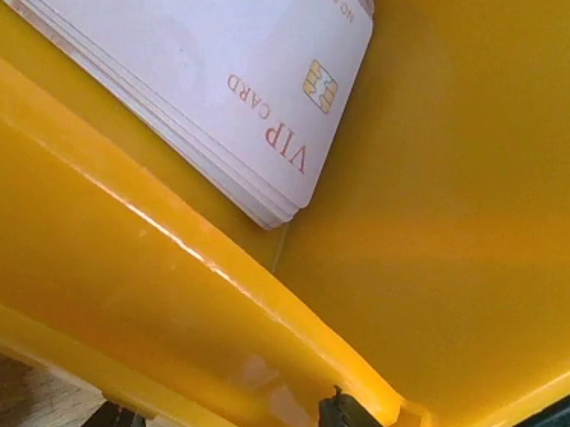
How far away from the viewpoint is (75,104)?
101 millimetres

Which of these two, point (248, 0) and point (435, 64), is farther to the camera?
point (435, 64)

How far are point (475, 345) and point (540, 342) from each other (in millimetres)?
11

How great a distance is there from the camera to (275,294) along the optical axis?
83 mm

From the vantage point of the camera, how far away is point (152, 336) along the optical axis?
7.6cm

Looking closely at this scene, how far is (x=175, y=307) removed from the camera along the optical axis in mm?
74

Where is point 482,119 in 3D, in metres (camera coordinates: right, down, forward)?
(0.044, -0.021, 0.138)

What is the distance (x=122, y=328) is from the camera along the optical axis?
0.073 metres

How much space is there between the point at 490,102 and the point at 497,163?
0.017 metres

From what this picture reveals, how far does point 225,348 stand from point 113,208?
3.0 centimetres

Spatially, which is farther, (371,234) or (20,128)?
(371,234)

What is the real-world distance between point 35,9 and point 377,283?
85mm

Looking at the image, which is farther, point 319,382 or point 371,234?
point 371,234

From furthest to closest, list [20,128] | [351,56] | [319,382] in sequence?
1. [351,56]
2. [319,382]
3. [20,128]

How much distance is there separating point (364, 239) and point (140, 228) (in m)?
0.080

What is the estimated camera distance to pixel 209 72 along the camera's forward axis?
0.376ft

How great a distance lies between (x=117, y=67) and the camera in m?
0.100

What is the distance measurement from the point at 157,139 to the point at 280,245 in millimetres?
45

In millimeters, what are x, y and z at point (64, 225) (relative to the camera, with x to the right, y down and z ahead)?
(-23, 1, 61)

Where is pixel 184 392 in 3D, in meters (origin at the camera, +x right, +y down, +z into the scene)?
(-0.015, 0.026, 0.085)

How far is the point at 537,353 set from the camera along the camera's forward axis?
105mm

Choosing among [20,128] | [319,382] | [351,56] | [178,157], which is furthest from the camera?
[351,56]

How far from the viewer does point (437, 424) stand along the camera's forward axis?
10.6cm
